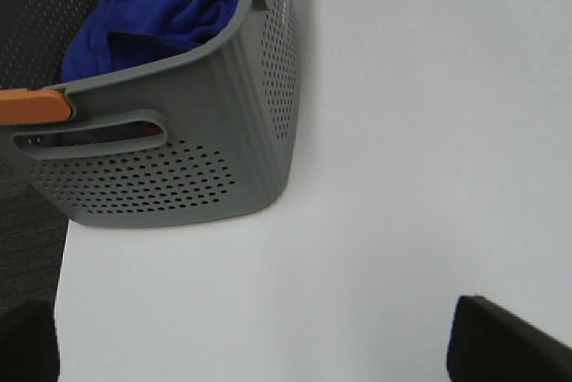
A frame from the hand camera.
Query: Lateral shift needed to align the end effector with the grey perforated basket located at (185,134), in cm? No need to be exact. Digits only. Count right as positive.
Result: -5
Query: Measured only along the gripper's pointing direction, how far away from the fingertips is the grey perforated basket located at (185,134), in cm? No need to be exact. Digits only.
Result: 25
